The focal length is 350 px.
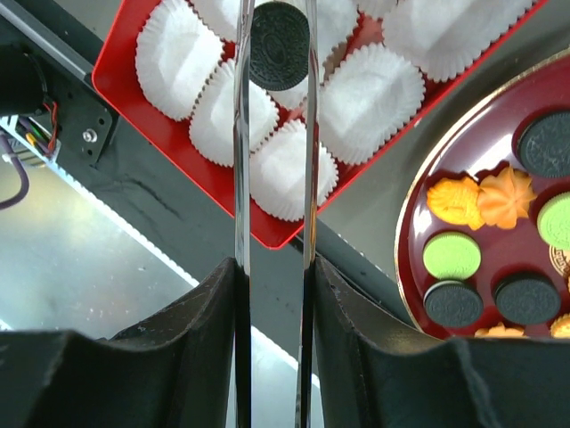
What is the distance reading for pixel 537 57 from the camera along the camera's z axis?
0.749 feet

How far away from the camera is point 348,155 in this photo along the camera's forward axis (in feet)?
0.895

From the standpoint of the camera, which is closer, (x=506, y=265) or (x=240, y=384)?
(x=240, y=384)

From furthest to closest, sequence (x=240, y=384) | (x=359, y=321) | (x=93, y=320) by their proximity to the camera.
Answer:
1. (x=93, y=320)
2. (x=240, y=384)
3. (x=359, y=321)

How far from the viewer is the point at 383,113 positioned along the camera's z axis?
0.267 metres

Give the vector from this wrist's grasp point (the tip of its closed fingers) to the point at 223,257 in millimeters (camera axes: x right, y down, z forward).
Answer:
(-61, 23, 222)

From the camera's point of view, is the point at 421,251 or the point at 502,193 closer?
the point at 502,193

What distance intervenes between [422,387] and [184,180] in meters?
0.333

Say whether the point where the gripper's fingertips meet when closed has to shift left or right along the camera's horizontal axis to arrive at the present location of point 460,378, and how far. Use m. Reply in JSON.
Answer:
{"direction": "right", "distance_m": 0.022}

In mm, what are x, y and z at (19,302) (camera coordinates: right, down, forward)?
(-405, 131, 526)

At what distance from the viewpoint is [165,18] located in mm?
278

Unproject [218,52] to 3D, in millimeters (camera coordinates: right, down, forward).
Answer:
(-51, -127, 267)

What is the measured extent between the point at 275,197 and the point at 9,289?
1.550 ft

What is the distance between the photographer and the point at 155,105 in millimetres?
305

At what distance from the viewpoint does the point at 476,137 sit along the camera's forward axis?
25.3 centimetres

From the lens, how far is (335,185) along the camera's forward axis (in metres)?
0.279

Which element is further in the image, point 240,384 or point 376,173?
point 376,173

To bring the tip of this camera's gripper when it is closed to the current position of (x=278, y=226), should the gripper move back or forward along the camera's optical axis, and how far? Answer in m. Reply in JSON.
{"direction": "forward", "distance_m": 0.154}

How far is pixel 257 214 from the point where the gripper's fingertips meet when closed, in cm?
15.6

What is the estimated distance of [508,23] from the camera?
217 mm

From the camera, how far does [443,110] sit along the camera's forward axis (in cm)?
25.8

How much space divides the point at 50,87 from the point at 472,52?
0.377 meters

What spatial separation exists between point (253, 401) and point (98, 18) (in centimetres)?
45.9

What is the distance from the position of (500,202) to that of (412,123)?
9.5 cm

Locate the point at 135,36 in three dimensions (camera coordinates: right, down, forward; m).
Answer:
(-0.117, -0.142, 0.271)

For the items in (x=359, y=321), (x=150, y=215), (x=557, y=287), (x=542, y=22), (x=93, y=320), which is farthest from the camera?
(x=93, y=320)

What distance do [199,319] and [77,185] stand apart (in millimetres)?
385
